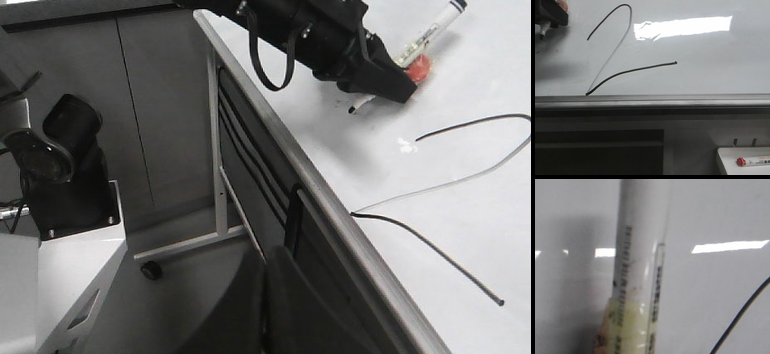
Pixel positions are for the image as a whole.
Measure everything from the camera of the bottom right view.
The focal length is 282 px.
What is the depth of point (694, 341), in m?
0.141
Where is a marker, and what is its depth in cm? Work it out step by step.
Pixel: (636, 307)
Edge pixels: (610, 299), (658, 304)
Apparent size = sqrt((658 - 610)^2 + (304 - 299)^2) = 48 px
True size: about 1.4 cm
Depth = focal length * true size / apparent size = 282 * 1.4 / 48 = 8.2 cm
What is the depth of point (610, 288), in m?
0.117
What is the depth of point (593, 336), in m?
0.120
